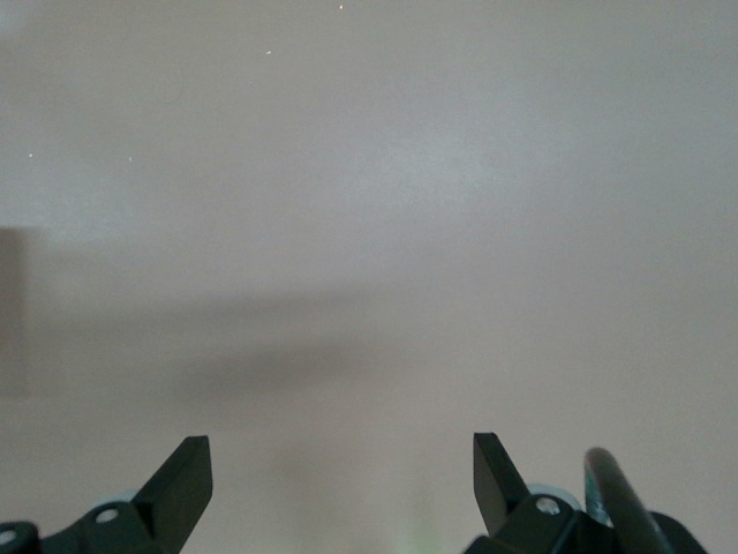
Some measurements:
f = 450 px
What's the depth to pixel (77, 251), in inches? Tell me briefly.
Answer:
The distance between the lens and pixel (77, 251) is 24.8 inches.
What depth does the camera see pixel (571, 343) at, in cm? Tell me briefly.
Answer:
Pixel (571, 343) sits 64.7 centimetres from the camera.
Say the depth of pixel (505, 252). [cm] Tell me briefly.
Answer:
Pixel (505, 252) appears at a camera distance of 63.1 centimetres.
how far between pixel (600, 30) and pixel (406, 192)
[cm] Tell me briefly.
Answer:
Between pixel (600, 30) and pixel (406, 192), the distance is 33.6 centimetres.
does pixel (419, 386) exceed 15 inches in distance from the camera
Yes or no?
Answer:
yes
